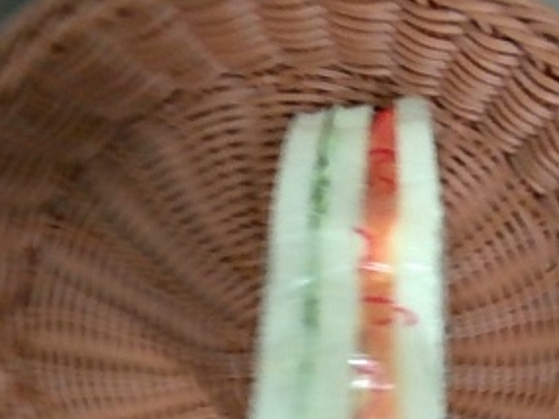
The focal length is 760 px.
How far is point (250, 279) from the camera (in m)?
0.29
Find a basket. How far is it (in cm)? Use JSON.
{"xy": [2, 333], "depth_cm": 29.0}
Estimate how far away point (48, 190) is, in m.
0.28
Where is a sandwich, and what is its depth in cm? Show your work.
Position in the image: (352, 351)
Edge pixels: (255, 348), (444, 348)
Apparent size = 444 - 255 = 189 px
Actual size ~ 5.2 cm
Depth = focal length * actual size / apparent size = 760 * 5.2 / 189 = 20.9 cm
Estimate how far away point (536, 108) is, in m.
0.25
